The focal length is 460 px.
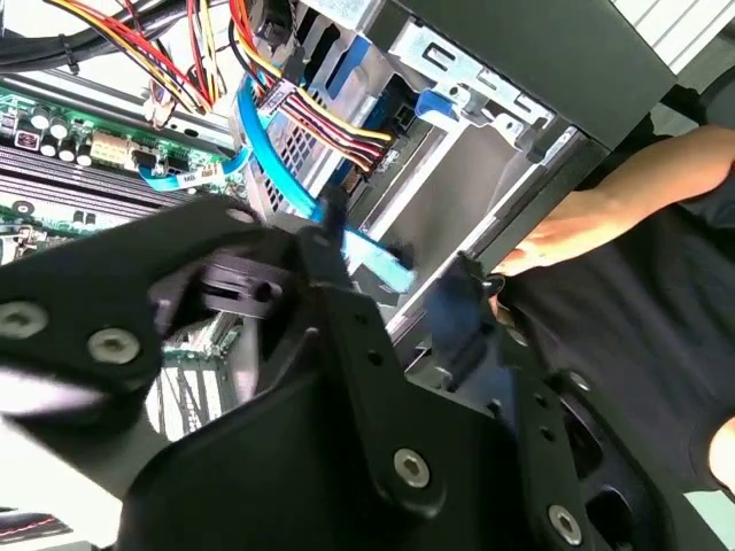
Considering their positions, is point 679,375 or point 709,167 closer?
point 709,167

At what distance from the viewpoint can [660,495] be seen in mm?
85

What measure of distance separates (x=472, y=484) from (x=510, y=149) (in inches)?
7.51

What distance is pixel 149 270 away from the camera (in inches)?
3.07

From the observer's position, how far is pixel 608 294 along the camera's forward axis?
25.05 inches

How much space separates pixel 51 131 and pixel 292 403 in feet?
0.896

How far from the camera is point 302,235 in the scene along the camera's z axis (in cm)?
11.1

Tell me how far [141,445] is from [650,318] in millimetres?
678

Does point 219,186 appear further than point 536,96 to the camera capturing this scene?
Yes

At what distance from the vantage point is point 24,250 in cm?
31.3

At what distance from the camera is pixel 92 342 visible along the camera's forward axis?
0.204 ft

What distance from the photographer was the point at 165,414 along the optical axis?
0.425 m

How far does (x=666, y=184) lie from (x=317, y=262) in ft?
1.818

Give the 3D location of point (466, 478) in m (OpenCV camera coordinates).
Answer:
(0.016, 0.033, 0.072)

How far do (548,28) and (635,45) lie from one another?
43 millimetres

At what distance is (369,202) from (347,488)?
156 mm

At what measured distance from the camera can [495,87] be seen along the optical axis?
0.163 m

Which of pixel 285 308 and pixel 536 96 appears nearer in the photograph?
pixel 285 308

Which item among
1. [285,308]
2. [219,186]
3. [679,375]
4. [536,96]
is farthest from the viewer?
[679,375]

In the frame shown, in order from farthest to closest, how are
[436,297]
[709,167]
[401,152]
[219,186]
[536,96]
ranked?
[709,167] → [219,186] → [401,152] → [536,96] → [436,297]

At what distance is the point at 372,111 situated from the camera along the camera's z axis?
17.9 cm

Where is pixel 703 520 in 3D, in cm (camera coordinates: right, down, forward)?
(6.4, 4.7, 8.5)

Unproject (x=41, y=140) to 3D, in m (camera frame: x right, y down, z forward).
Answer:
(-0.190, -0.078, 0.264)
